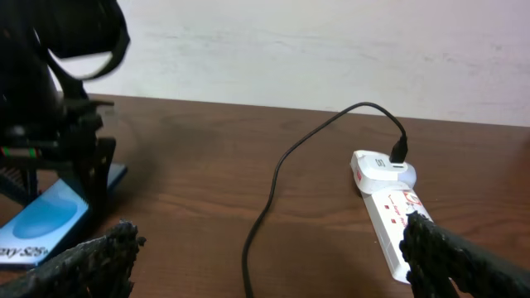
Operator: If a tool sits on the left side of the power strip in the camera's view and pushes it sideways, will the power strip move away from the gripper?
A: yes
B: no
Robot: A
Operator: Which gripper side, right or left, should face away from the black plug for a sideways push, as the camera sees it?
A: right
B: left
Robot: B
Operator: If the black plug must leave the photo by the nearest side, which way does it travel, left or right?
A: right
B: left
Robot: A
